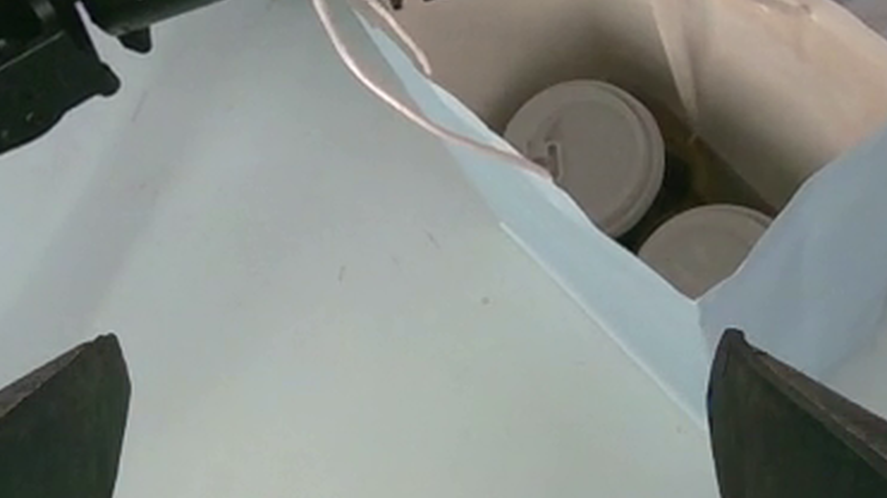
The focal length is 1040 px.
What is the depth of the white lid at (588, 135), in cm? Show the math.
Actual size ~ 8.7 cm
Edge pixels: (541, 91), (654, 197)
Size in pixels = sqrt((654 - 541)**2 + (197 - 91)**2) = 155 px
Distance from the camera = focal length * actual size / size in pixels = 1040 * 8.7 / 155 = 58.4 cm
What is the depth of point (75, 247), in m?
0.785
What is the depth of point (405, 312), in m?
0.678
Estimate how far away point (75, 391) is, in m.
0.125
